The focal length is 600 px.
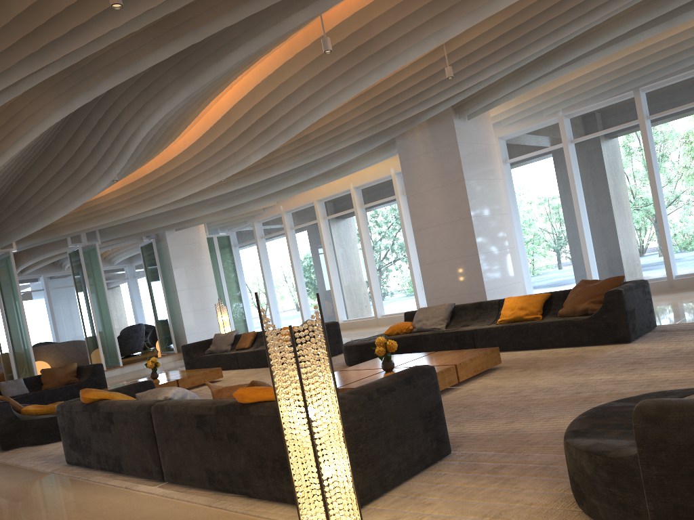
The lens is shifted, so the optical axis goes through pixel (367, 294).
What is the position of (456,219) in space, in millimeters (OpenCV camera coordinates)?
(1491, -1273, 10109)

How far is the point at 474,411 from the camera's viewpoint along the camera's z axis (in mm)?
4636

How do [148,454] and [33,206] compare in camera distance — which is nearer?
[148,454]

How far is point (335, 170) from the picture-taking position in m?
13.0

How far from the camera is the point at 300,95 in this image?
797cm

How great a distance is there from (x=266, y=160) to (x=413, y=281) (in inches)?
180

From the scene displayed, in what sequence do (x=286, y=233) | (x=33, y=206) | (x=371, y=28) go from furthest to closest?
(x=286, y=233) > (x=33, y=206) > (x=371, y=28)

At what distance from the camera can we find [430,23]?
20.7ft

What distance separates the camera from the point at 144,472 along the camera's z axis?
4432 millimetres

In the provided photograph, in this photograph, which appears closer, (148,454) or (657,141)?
(148,454)

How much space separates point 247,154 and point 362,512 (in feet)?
26.2

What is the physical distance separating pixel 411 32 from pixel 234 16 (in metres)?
2.22

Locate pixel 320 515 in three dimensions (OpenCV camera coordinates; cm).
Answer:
(-18, 86, 233)

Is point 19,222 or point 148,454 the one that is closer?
point 148,454

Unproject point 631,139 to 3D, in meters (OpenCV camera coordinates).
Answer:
(4.65, -2.74, 10.60)

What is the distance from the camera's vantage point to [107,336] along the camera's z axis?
15582 millimetres

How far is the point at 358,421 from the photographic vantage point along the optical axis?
311 centimetres

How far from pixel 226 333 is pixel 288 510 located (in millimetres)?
9438

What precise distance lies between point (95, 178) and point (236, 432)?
764cm

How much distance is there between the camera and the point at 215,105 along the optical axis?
8880 mm

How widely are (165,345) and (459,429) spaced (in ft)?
46.8

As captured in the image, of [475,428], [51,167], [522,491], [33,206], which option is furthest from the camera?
[33,206]

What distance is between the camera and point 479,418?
4.39m
